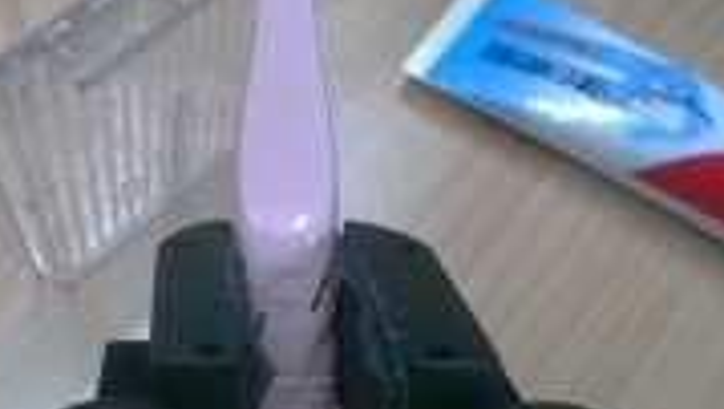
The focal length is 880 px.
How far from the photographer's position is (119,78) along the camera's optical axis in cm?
18.8

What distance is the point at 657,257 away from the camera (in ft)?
0.954

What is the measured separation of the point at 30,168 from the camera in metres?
0.188

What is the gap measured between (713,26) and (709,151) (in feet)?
0.271

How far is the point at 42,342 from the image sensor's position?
9.41 inches

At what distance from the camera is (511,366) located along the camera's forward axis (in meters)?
0.263

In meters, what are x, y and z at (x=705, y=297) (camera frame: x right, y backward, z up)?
(0.104, -0.287, -0.030)

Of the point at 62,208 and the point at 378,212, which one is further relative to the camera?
the point at 378,212

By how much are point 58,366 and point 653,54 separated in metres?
0.208

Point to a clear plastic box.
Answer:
(62, 10)

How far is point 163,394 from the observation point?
0.077 metres

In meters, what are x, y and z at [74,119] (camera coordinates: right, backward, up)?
(-0.062, -0.185, 0.018)

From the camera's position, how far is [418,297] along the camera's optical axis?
9.0 cm

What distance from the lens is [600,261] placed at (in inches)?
11.27

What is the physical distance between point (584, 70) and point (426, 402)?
234 millimetres

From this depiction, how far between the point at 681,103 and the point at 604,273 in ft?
0.182

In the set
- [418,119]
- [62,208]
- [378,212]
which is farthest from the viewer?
[418,119]

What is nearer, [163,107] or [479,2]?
[163,107]

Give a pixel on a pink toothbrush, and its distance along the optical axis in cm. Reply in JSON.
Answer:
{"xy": [289, 131], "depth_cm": 9.7}
